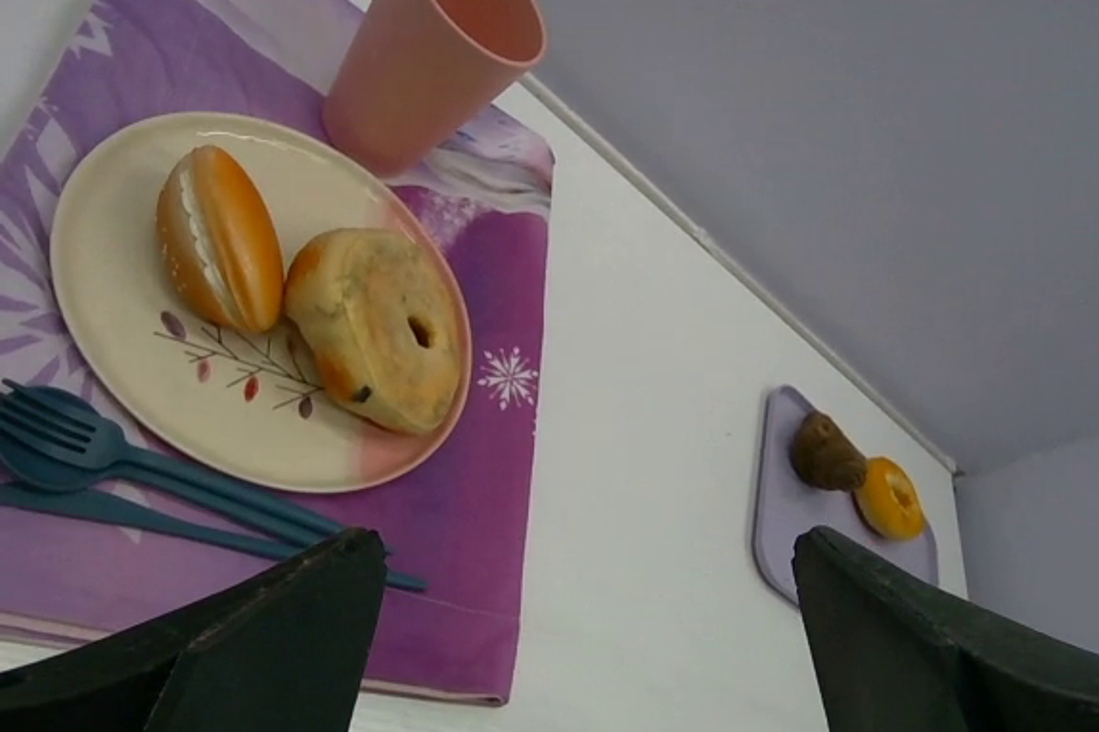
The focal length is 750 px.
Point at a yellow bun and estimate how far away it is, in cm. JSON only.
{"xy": [215, 223], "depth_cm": 31.7}
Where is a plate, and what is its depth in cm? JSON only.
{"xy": [236, 399], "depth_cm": 34.5}
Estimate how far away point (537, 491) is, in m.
0.468
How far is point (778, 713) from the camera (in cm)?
56.5
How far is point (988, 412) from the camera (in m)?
0.933
